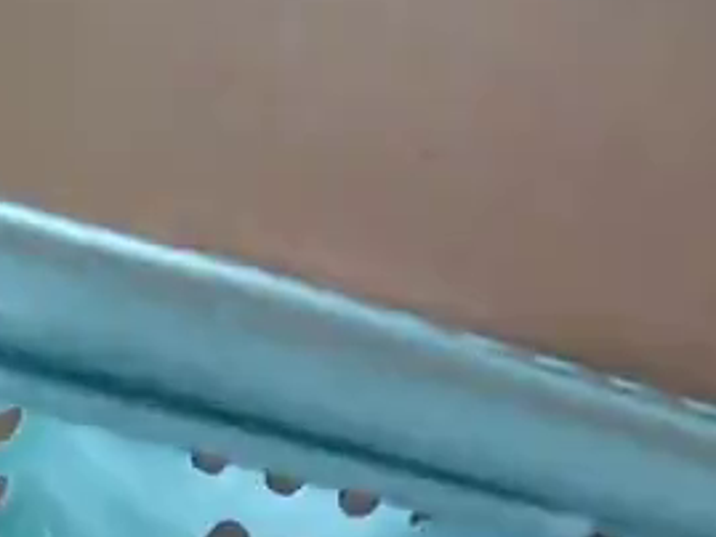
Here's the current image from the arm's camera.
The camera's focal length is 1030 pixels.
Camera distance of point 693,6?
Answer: About 22.4 centimeters
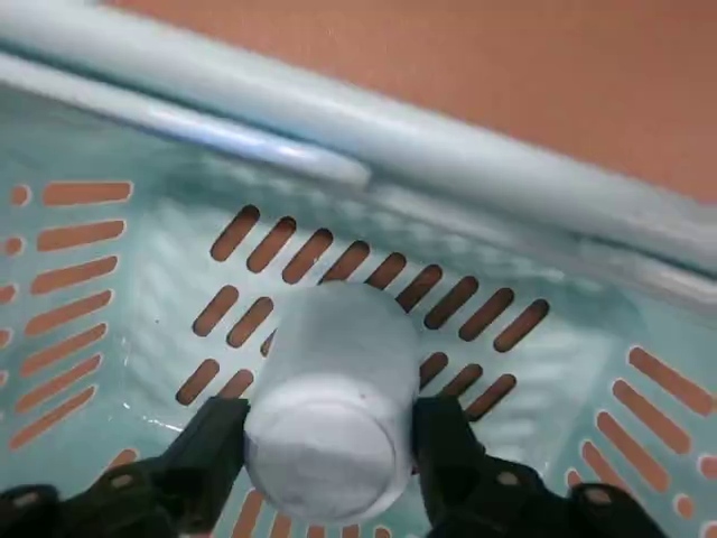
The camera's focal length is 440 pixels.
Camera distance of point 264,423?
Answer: About 12.1 centimeters
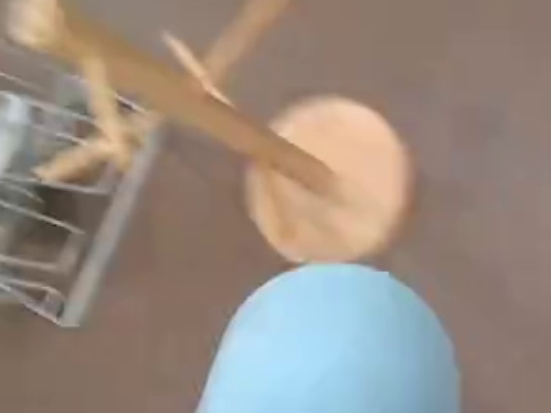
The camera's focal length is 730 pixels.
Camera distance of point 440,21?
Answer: About 63.0 centimeters
